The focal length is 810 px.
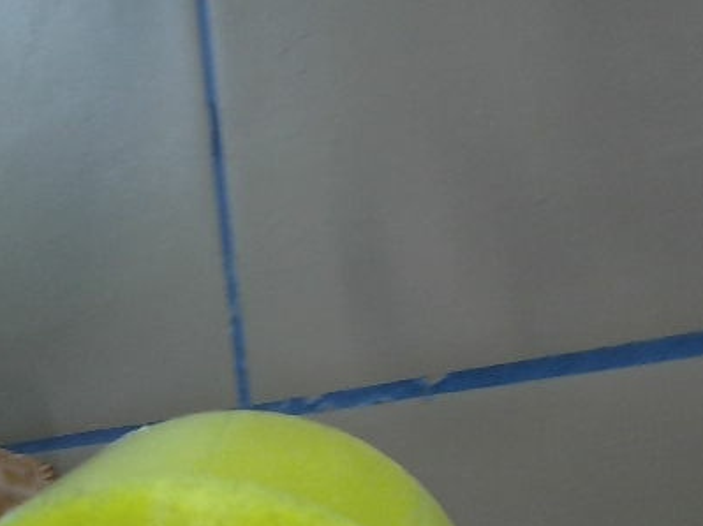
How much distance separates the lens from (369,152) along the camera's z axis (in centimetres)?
43.4

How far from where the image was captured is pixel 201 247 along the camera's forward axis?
511 mm

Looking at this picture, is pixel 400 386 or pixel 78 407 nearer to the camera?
pixel 400 386

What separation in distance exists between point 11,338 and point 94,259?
0.384 ft

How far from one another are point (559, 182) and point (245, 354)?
0.21 meters

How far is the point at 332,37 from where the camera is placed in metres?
0.46

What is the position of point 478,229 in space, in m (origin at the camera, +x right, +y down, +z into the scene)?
(0.061, -0.016, 0.388)

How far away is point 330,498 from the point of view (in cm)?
11.0

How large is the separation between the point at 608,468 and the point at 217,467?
0.26 meters

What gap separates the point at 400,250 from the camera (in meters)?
0.42

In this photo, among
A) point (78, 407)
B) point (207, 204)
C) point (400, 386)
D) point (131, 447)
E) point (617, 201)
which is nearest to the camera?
point (131, 447)

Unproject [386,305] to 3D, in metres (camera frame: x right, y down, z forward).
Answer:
(0.018, 0.022, 0.418)

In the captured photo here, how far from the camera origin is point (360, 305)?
1.406 feet

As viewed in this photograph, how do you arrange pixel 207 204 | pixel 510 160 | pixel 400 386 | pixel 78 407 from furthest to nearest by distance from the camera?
1. pixel 78 407
2. pixel 207 204
3. pixel 400 386
4. pixel 510 160

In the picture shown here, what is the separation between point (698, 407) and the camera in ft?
1.04

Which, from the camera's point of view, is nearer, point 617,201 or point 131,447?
point 131,447

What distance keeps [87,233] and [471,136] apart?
31.6cm

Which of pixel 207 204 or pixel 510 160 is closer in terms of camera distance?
pixel 510 160

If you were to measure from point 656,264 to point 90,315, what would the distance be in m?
0.40

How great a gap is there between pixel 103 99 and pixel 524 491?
409mm

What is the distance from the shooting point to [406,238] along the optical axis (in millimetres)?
414

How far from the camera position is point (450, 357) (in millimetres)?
390

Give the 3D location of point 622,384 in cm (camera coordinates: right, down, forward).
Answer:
(11.4, 5.1, 33.6)
